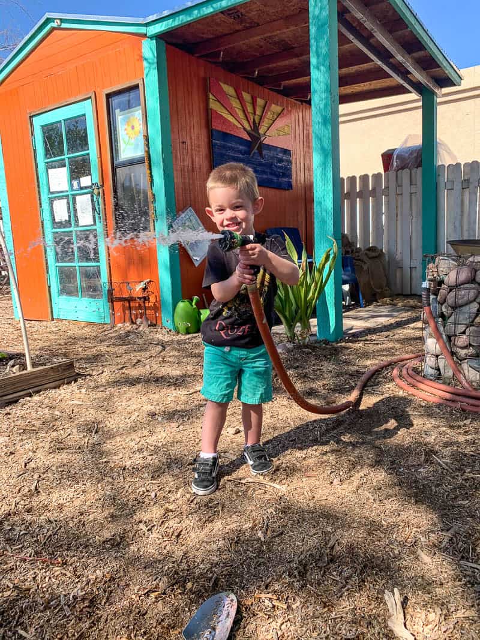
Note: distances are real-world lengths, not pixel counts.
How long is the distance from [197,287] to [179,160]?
145cm

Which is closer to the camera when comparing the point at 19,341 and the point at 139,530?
the point at 139,530

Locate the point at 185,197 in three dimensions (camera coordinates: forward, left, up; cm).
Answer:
(520, 63, 140)

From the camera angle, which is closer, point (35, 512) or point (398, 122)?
point (35, 512)

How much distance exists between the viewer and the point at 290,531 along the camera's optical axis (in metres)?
1.54

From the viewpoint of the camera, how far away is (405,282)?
23.0ft

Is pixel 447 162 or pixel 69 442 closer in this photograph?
pixel 69 442

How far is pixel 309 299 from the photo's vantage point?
3.96 m

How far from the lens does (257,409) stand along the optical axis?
202 cm

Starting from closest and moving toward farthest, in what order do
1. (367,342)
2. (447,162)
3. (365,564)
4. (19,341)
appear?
(365,564)
(367,342)
(19,341)
(447,162)

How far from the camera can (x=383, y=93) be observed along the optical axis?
730 cm

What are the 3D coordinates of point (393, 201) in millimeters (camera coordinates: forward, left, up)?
(7008, -2358, 1827)

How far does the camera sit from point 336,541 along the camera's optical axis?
147 centimetres

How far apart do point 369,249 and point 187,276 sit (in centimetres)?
302

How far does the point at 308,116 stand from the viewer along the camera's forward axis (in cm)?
758

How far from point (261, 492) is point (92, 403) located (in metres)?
1.52

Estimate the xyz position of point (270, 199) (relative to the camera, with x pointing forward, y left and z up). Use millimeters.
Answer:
(6637, -450, 1756)

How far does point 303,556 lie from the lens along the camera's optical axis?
4.65 ft

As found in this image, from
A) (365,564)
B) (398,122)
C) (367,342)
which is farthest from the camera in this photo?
(398,122)

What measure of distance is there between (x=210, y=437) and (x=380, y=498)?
2.35 feet

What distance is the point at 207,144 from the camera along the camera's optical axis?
551 cm

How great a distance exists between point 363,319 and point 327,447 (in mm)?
3301

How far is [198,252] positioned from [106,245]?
1.15 meters
